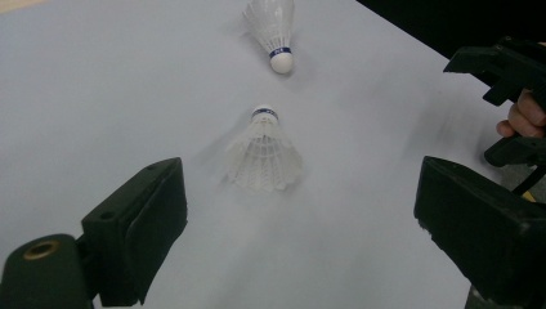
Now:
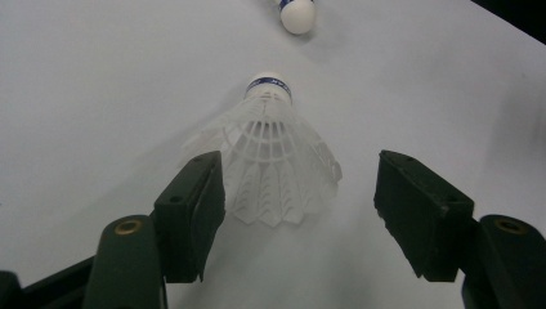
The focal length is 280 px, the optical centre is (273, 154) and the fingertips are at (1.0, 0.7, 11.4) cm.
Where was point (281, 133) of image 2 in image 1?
[273, 144]
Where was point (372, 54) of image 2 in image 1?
[333, 83]
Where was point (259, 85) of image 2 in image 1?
[258, 114]
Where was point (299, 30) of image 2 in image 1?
[283, 70]
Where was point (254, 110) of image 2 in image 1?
[257, 130]
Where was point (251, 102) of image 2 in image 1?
[255, 126]
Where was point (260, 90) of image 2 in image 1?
[259, 117]
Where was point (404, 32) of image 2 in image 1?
[357, 65]
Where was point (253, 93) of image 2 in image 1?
[255, 119]
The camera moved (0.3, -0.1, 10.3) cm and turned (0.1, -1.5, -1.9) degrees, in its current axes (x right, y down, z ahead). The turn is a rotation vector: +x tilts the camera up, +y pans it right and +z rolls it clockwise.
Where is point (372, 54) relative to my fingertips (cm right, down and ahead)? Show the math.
Same point in image 1: (333, 83)
Lens distortion: small
Without the rotation = (333, 83) rotated by (-0.1, 1.5, 1.9) degrees = (343, 85)
Shift in y = 85 − 54 = 31 px
Pixels from centre = 85 − 154 = -69 px
Depth = (focal length × move down − pixels from centre × move ahead) / shift = (280 × (-0.1) − (-69) × 10.3) / 31 = (-28 − (-710.7)) / 31 = 682.7 / 31 = 22.0 cm
Right of the camera = (x − centre x) × depth / focal length = (372 − 273) × 22.0 / 280 = 7.8 cm
Down from the camera = (y − centre y) × depth / focal length = (54 − 154) × 22.0 / 280 = -7.9 cm
From the fingertips = (right, down, depth) − fingertips = (7.8, -7.9, 22.0) − (1.0, 0.7, 11.4) = (6.8, -8.6, 10.6) cm
Between the fingers? no
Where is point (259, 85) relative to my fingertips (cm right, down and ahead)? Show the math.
Same point in image 1: (258, 114)
Lens distortion: small
Without the rotation = (258, 114) rotated by (-0.1, 1.5, 1.9) degrees = (267, 114)
Shift in y = 114 − 85 = 29 px
Pixels from centre = 114 − 154 = -40 px
Depth = (focal length × move down − pixels from centre × move ahead) / shift = (280 × (-0.1) − (-40) × 10.3) / 29 = (-28 − (-412)) / 29 = 384 / 29 = 13.2 cm
Right of the camera = (x − centre x) × depth / focal length = (259 − 273) × 13.2 / 280 = -0.7 cm
Down from the camera = (y − centre y) × depth / focal length = (85 − 154) × 13.2 / 280 = -3.3 cm
From the fingertips = (right, down, depth) − fingertips = (-0.7, -3.3, 13.2) − (1.0, 0.7, 11.4) = (-1.7, -4.0, 1.8) cm
Between the fingers? no
